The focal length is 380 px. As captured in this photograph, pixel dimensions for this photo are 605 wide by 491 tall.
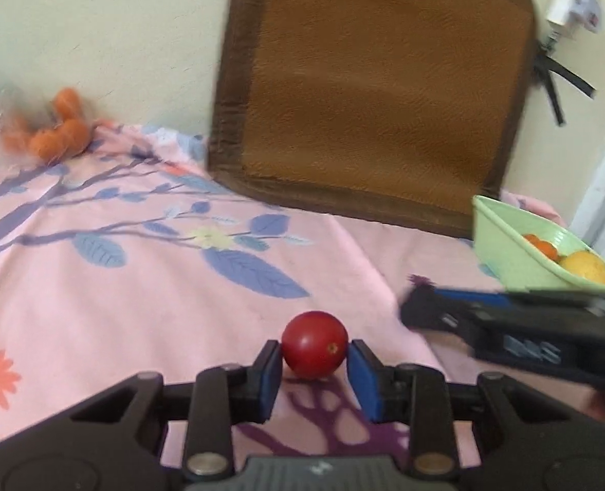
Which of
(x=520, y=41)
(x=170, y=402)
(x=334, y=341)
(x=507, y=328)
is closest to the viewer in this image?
(x=170, y=402)

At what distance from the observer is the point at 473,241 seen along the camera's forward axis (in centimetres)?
42.1

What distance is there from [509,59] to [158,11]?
418 millimetres

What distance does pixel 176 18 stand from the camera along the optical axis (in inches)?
13.14

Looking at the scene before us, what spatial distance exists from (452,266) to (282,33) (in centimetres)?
29.0

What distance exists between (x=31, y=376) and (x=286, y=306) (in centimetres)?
14.2

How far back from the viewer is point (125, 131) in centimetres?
36.5

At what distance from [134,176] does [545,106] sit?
55.6cm

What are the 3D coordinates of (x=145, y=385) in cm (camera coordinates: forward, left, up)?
(8.9, 4.1, -3.6)

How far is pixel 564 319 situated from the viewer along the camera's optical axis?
11.1cm

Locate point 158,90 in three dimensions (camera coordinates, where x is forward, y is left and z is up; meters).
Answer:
(0.373, 0.158, 0.169)

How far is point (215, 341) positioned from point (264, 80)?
300 millimetres

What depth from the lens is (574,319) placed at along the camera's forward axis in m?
0.111

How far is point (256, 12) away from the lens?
0.340 metres

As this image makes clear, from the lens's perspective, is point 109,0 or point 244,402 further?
point 109,0

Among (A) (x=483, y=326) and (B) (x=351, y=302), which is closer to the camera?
(A) (x=483, y=326)

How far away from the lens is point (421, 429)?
0.227ft

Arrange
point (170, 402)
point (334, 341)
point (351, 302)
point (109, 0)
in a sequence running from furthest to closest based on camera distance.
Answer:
point (109, 0) → point (351, 302) → point (334, 341) → point (170, 402)

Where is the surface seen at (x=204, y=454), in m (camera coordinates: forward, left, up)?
(0.062, 0.019, -0.038)

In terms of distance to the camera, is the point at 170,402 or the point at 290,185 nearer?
the point at 170,402

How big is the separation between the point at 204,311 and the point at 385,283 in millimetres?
126

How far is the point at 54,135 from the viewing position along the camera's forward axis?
0.304 metres

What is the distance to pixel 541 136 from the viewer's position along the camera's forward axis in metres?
0.492
